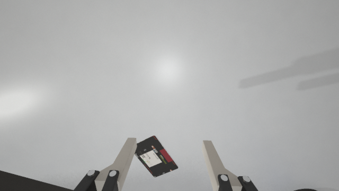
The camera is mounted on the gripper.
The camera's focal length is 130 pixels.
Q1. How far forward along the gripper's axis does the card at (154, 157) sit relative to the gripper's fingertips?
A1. 8 centimetres

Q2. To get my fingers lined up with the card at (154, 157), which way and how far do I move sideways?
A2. left by 3 centimetres

